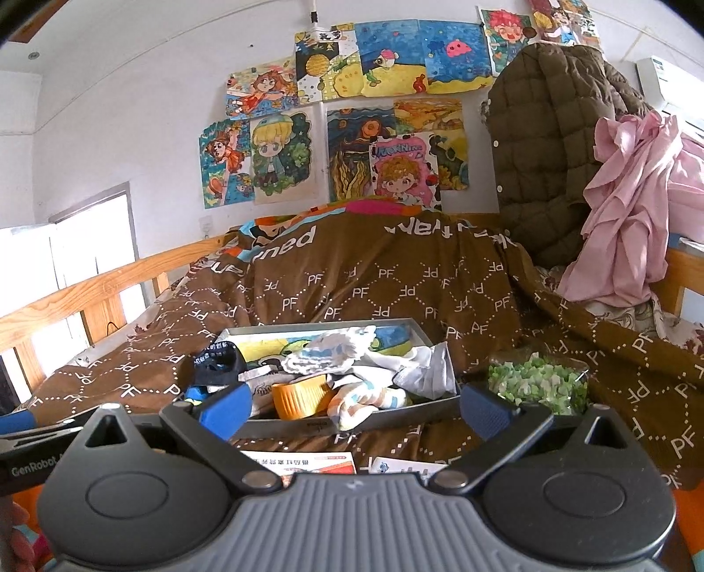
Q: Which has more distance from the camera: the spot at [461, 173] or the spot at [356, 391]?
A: The spot at [461, 173] is deeper.
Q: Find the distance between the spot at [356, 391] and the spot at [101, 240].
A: Looks like 190.7 cm.
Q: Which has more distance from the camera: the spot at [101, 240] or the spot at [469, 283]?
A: The spot at [101, 240] is further.
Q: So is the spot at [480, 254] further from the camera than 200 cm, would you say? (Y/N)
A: N
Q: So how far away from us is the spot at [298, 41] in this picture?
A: Approximately 101.6 cm.
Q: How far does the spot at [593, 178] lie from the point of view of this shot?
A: 52.1 cm from the camera.
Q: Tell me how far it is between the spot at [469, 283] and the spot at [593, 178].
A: The distance is about 37.4 cm.
